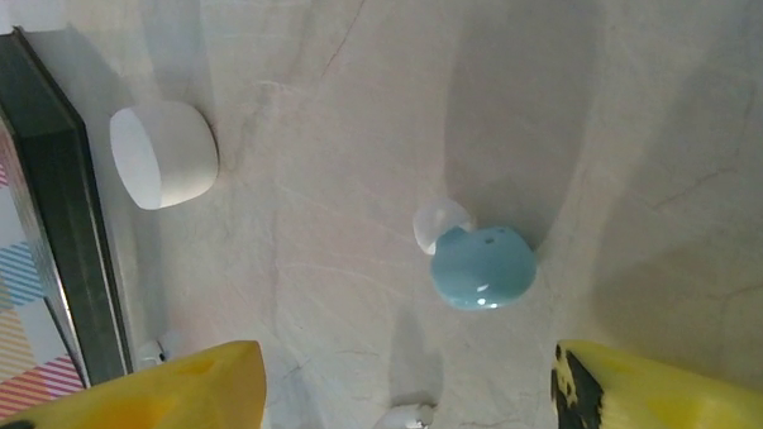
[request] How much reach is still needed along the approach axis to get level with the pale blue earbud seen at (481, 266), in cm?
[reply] 0.7 cm
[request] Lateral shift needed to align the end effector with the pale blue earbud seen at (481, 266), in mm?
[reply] Right 14 mm
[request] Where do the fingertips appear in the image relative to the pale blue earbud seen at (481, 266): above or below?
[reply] Below
